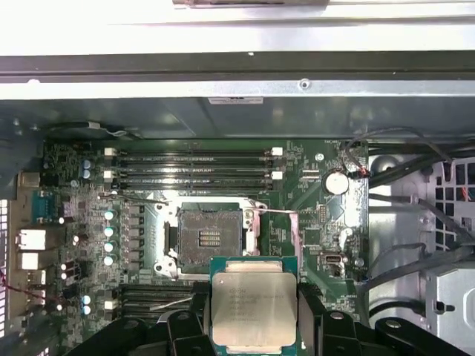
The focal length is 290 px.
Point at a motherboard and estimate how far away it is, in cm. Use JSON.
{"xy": [145, 209], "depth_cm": 27.3}
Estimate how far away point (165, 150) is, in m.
0.274
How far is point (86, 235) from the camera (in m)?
0.274
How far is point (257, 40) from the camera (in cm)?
29.8
